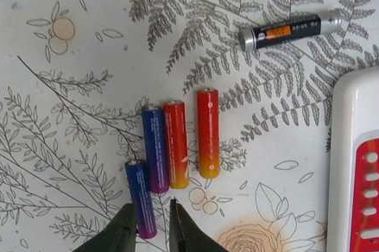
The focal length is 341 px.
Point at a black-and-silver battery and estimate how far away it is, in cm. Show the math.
Pixel: (292, 29)
Edges: (239, 41), (342, 21)
Size in the image = √((342 - 239)² + (41 - 21)²) = 105 px
Physical size ≈ 4.5 cm
Depth = focal length × physical size / size in the image = 341 × 4.5 / 105 = 14.6 cm
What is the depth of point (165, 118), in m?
0.160
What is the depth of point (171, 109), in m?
0.157
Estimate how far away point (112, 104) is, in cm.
16.4
